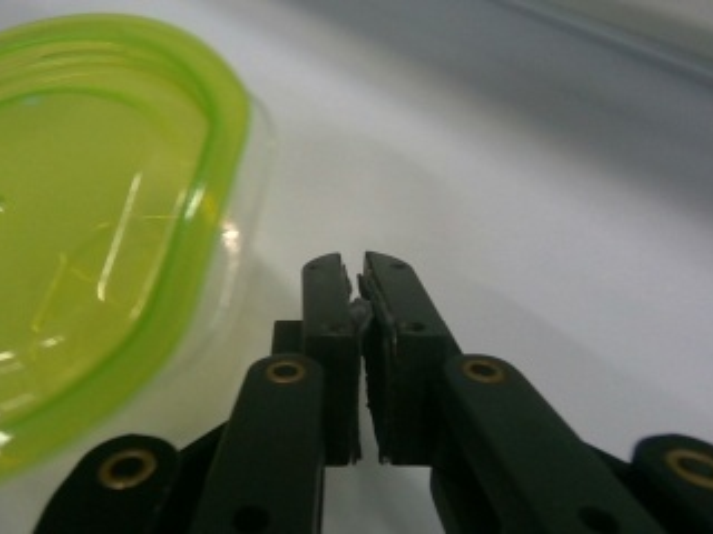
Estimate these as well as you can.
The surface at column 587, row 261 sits 13 cm from the camera.
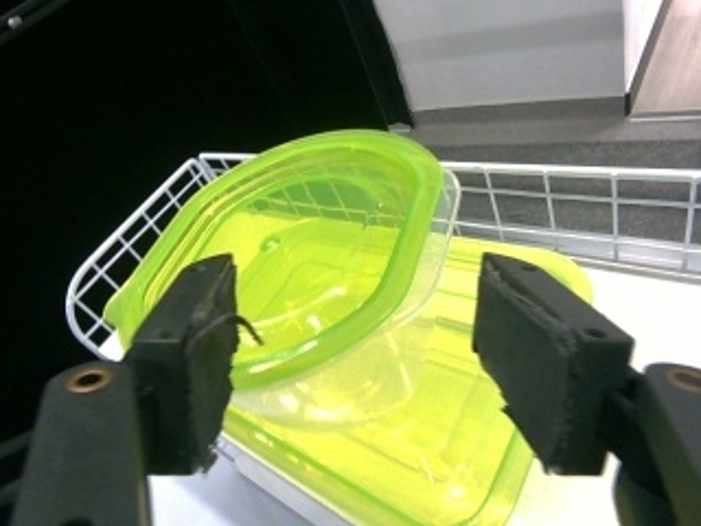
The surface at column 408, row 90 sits 191 cm from the camera.
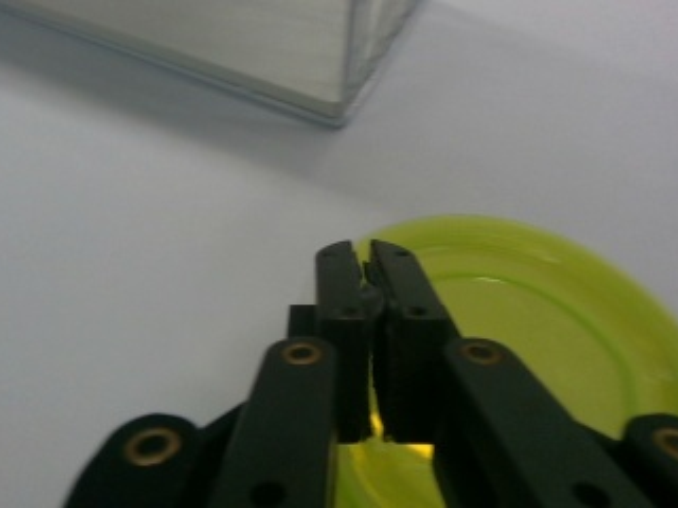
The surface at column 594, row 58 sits 29 cm from the camera.
